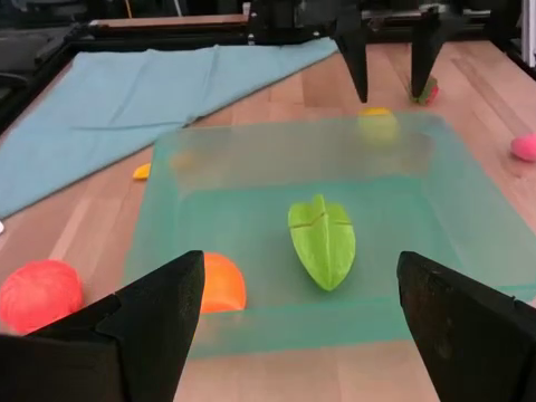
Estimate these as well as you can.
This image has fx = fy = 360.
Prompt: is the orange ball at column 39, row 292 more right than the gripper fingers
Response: no

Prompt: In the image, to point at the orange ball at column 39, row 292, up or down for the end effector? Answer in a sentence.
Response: In the wrist camera image, pointing straight at the orange ball at column 39, row 292 requires the gripper to move down.

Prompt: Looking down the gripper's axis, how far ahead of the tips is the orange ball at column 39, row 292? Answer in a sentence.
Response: Only counting the approach direction, the orange ball at column 39, row 292 is forward of the fingertip plane by 11.0 cm.

